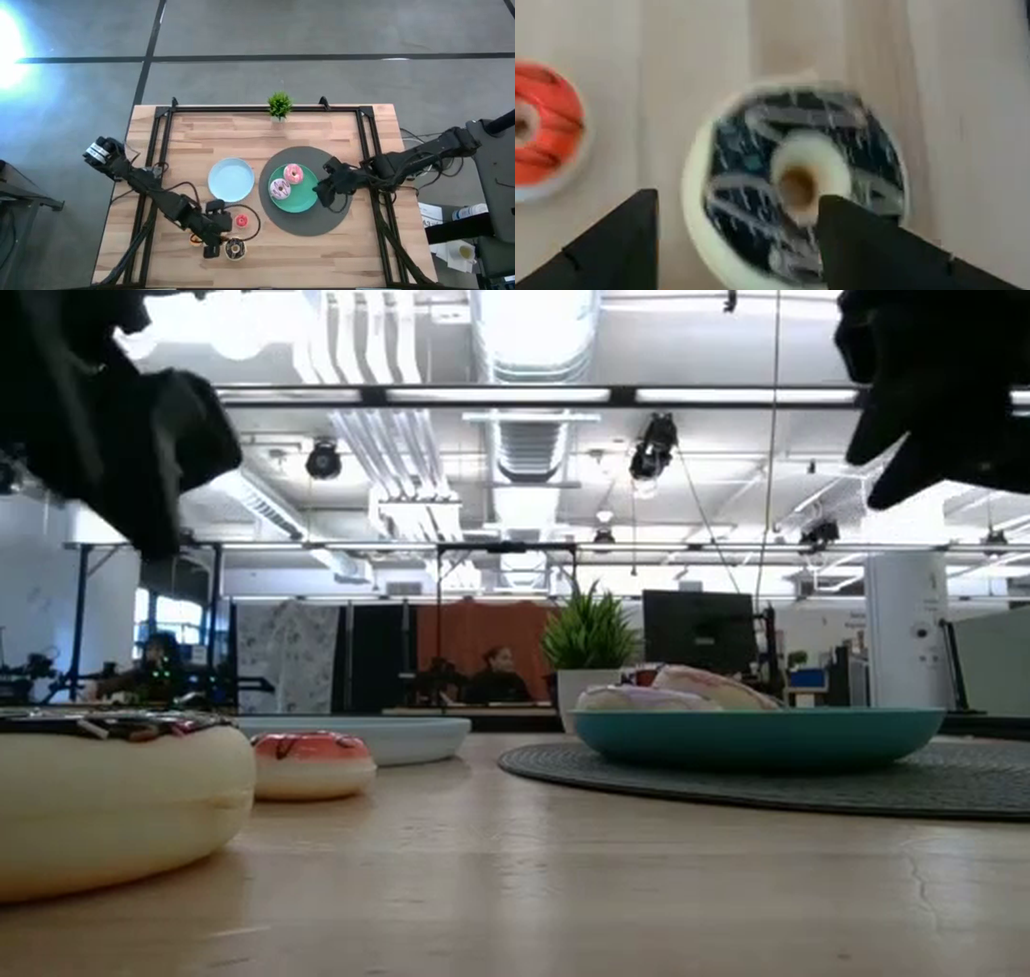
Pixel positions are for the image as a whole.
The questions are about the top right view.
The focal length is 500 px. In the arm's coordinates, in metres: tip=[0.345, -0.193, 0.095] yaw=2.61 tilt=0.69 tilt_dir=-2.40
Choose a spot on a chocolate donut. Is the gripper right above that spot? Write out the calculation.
Chocolate donut: pixel (796, 188)
Where the gripper would land: (688, 237)
Gap right in the picture ~ 0.037 m
Gap up in the picture ~ 0.017 m
Picture right, in the arm's axes = (cos(yaw), sin(yaw)) = (cos(2.61), sin(2.61)) = (-0.862, 0.507)
Picture up, in the arm's axes = (-sin(yaw), cos(yaw)) = (-0.507, -0.862)
Move = gap right * picture right + gap up * picture up = 0.037 * (-0.862, 0.507) + 0.017 * (-0.507, -0.862) = (-0.041, 0.004) m
Target = tip + move = (0.345, -0.193) + (-0.041, 0.004) = (0.304, -0.189) m
Distance to move = sqrt((-0.041)**2 + 0.004**2) = 0.041 m
Lined up (within 0.02 m)? 0.041 >= 0.02, so no
